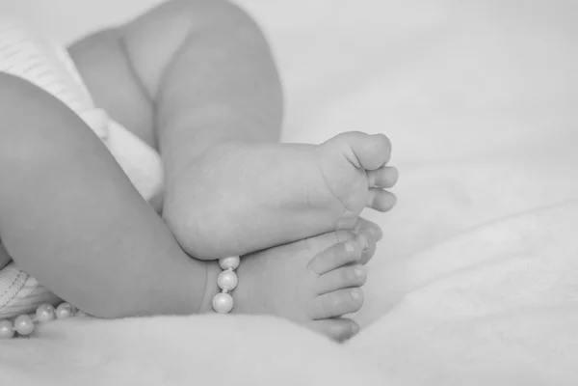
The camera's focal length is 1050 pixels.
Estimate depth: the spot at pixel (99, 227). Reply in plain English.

About 39cm.

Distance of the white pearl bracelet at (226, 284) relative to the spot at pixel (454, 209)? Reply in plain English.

Estimated: 11cm.

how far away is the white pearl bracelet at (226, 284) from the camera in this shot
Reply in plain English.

42cm.

